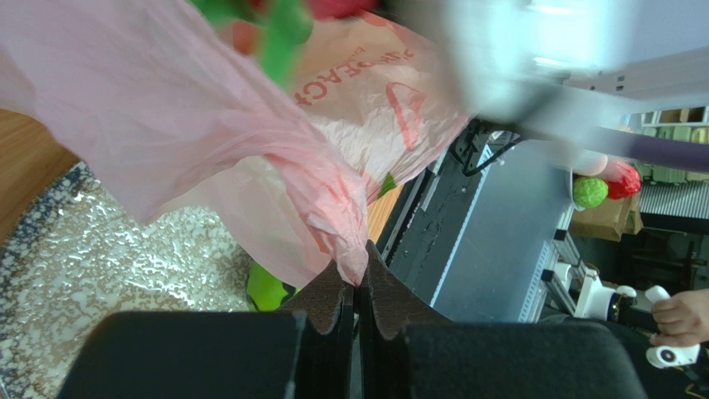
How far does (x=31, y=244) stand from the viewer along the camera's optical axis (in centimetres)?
21.8

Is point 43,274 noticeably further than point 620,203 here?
No

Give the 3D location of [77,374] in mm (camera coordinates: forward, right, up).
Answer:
(30, -24, -15)

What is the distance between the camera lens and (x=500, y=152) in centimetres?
59.2

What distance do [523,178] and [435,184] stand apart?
0.952ft

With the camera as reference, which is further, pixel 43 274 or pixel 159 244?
pixel 159 244

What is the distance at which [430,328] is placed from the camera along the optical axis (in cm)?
3.3

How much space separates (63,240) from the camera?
0.762ft

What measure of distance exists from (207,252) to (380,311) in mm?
258

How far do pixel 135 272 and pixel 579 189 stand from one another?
890 millimetres

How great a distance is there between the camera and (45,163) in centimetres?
23.0

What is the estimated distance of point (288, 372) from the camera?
31mm

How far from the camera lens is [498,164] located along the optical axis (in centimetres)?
63.7

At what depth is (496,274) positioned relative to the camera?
67.9 centimetres

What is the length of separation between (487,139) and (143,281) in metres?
0.52

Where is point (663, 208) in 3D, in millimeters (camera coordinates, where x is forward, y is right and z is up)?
(3479, 2978, -49)

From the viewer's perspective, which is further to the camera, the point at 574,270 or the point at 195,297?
the point at 574,270
